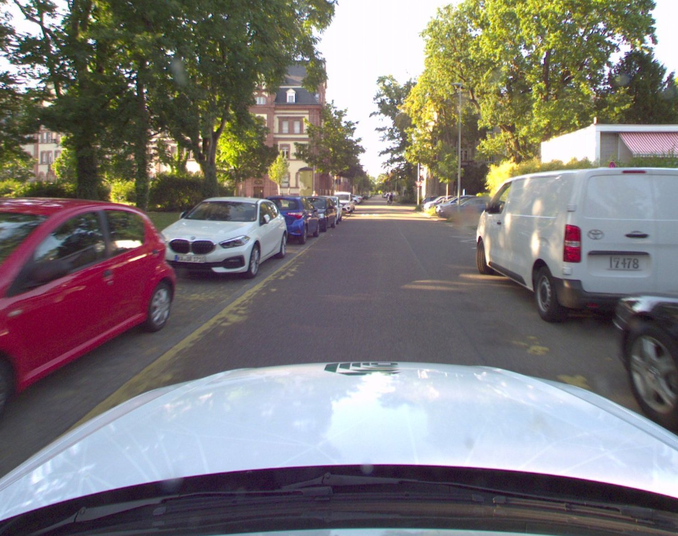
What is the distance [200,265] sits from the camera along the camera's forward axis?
7752 mm

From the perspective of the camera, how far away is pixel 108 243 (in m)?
4.25

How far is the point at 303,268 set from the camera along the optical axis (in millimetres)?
9584

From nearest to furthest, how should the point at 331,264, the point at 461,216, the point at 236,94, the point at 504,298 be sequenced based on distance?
the point at 504,298
the point at 331,264
the point at 236,94
the point at 461,216

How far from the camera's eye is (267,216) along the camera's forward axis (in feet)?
30.1

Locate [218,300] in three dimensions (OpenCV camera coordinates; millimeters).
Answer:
(-1718, 425, 6707)

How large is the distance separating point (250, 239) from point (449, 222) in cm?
1888

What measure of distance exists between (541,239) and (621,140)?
30.1 meters

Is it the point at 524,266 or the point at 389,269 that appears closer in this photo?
the point at 524,266

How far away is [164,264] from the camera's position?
5.23m

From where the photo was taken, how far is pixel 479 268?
882cm

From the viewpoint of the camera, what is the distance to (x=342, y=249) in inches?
513

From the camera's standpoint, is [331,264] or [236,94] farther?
[236,94]

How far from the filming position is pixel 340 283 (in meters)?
8.04

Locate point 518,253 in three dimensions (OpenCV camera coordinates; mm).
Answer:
(2615, -219, 6475)

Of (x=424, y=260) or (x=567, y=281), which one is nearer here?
(x=567, y=281)

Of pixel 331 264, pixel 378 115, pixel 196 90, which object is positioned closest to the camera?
pixel 331 264

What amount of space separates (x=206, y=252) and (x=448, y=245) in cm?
819

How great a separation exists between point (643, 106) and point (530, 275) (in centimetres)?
4274

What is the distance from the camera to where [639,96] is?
37501 millimetres

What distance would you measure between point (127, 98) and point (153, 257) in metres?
15.2

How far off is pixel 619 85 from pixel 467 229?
98.0 feet

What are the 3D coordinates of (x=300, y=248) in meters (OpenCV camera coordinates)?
(-1.08, -0.58, 13.06)
